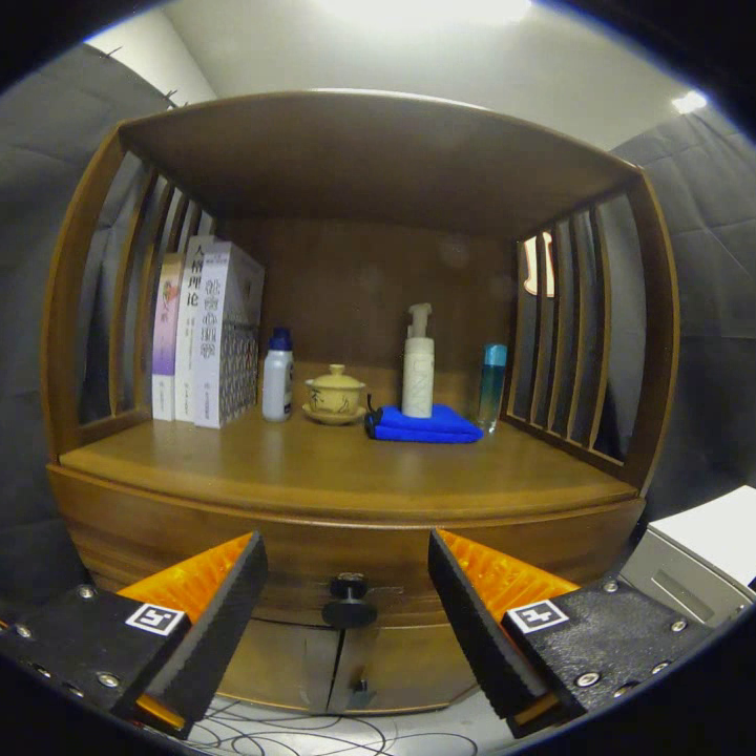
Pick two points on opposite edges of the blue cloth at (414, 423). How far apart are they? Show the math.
Actual size ≈ 13.4 cm
Opposite edges: (366, 423), (471, 423)
Size in the image = 471 - 366 = 105 px
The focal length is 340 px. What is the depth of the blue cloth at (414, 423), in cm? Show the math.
Distance from the camera = focal length · actual size / size in the image = 340 · 13.4 / 105 = 43.4 cm
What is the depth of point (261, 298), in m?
0.537
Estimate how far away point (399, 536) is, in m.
0.215
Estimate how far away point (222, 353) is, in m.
0.381
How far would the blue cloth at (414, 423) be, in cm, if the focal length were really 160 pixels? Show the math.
Distance from the camera = focal length · actual size / size in the image = 160 · 13.4 / 105 = 20.4 cm
